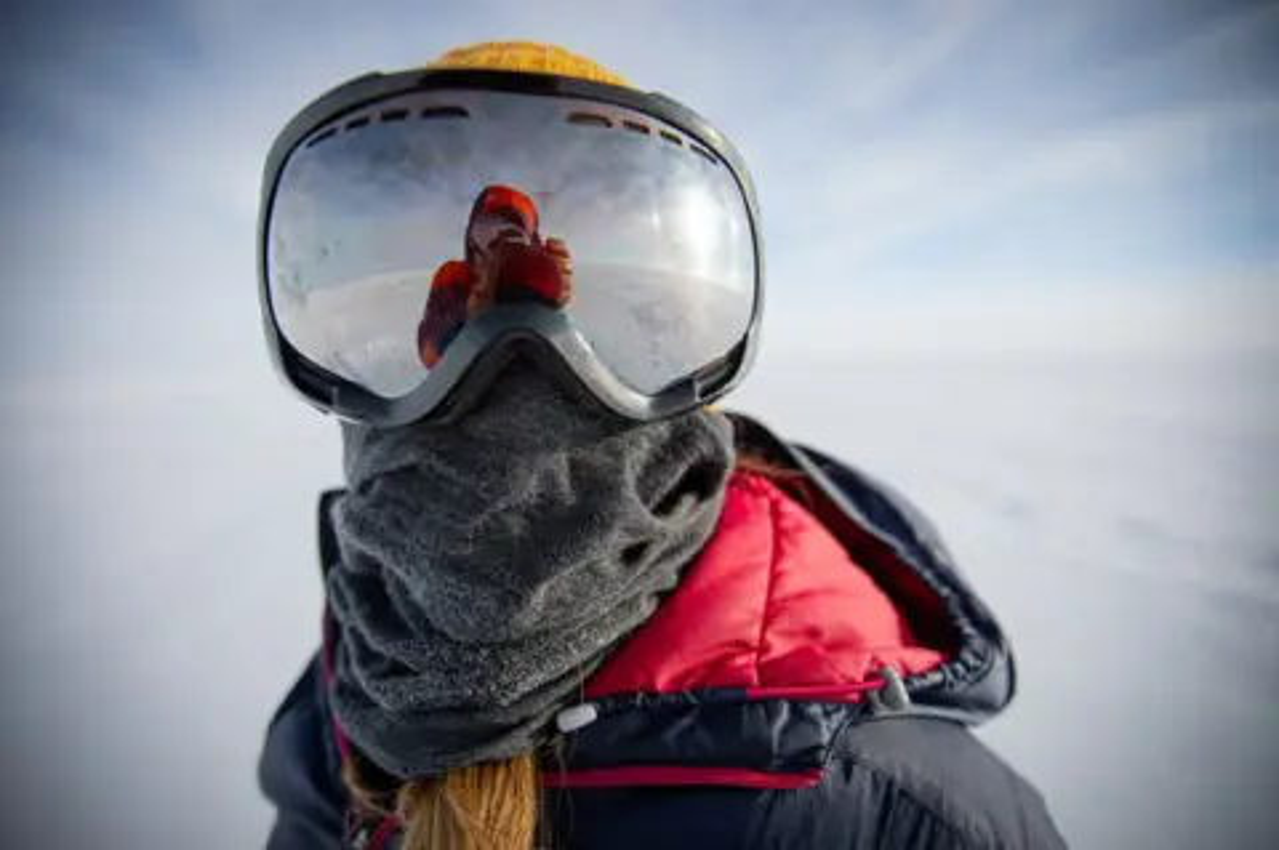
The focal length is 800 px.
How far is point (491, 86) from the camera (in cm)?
30.4
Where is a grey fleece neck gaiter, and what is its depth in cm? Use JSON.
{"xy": [504, 566], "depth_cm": 27.3}
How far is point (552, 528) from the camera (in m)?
0.278
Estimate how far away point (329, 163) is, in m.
0.322
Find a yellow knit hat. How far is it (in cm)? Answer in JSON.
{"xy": [526, 62], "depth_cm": 33.2}
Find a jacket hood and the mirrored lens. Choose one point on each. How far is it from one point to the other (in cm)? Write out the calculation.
Jacket hood: pixel (790, 640), depth ≈ 29.8 cm
Mirrored lens: pixel (507, 235), depth ≈ 30.5 cm
Gap across the image ≈ 18.6 cm
Depth gap = 30.5 - 29.8 = 0.7 cm
Distance = √(gap across the image² + depth gap²) = √(18.6² + 0.7²) = 18.6 cm
